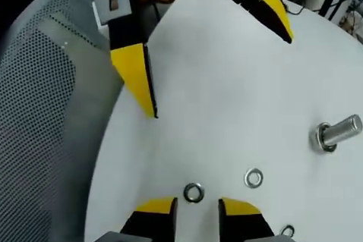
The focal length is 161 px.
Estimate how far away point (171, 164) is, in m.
0.147
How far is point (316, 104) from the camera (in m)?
0.161
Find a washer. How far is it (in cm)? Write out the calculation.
Location: (194, 192)
Edges: (183, 192), (204, 192)
Size in the image = 204 - 183 = 21 px
Real size ≈ 1.9 cm
Depth = focal length · real size / size in the image = 161 · 1.9 / 21 = 14.6 cm
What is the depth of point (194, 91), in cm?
17.1
